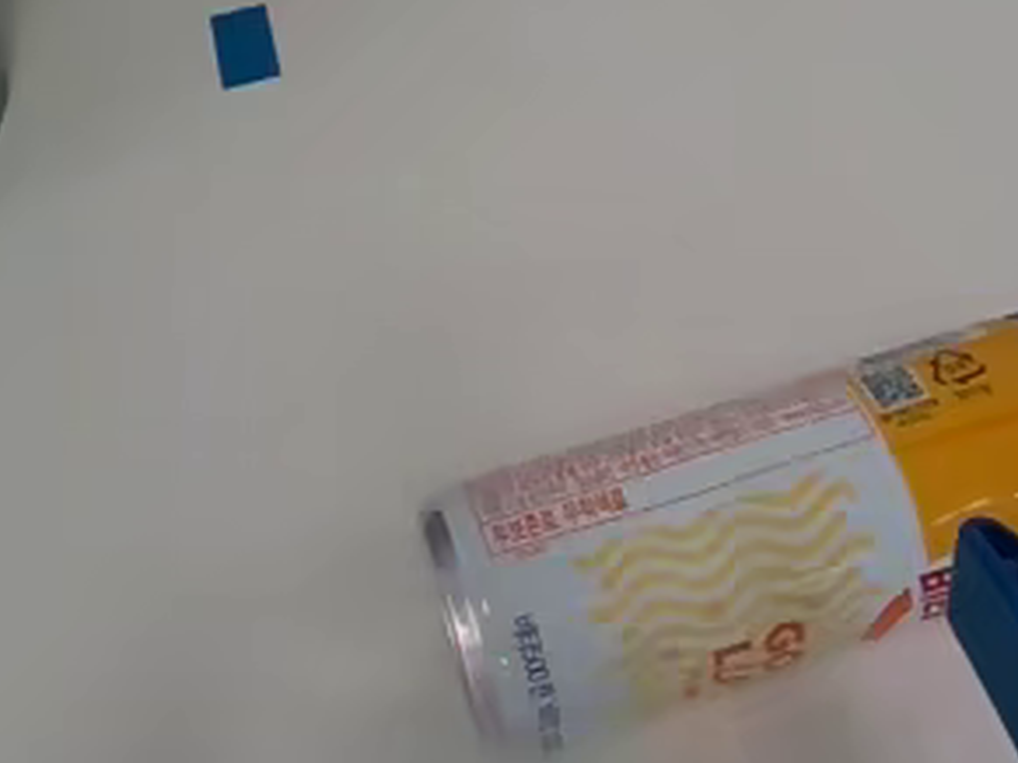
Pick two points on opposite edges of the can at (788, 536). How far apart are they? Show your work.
Real span ≈ 5.0 cm
Endpoints: (745, 400), (827, 656)
Span in the image = √((827 - 745)² + (656 - 400)²) = 269 px
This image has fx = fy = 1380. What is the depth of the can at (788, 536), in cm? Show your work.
Distance = focal length × real span / span in the image = 1380 × 5.0 / 269 = 25.7 cm
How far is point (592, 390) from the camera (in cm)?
33.4
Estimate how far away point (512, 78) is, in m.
0.415
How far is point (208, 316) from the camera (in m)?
0.362
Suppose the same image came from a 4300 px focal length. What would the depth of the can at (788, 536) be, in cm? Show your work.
Distance = focal length × real span / span in the image = 4300 × 5.0 / 269 = 79.9 cm
